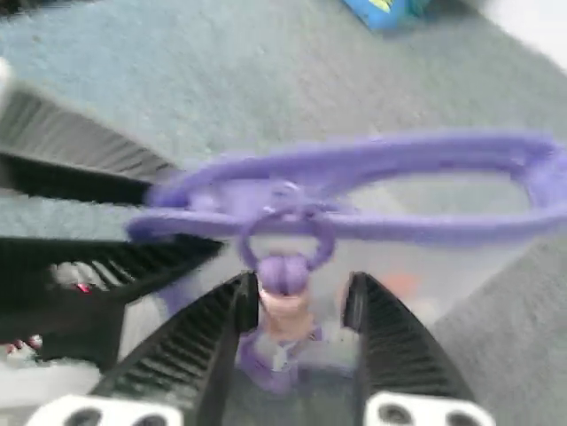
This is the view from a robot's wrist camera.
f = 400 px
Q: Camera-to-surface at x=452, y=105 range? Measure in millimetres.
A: 422
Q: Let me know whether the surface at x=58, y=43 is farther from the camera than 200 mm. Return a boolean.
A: True
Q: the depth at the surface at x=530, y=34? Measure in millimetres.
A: 469
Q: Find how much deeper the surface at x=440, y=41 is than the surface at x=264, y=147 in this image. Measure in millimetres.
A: 92
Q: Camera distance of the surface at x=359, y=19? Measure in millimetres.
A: 497
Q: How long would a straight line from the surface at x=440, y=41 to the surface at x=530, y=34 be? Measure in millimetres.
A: 104
